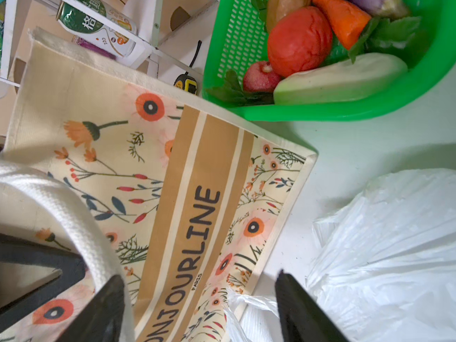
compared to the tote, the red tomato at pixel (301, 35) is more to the right in this shot.
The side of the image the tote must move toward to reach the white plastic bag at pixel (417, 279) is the right.
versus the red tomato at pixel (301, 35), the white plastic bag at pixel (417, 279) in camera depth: closer
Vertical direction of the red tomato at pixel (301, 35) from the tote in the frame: up
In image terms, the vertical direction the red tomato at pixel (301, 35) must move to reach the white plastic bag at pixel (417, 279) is down.
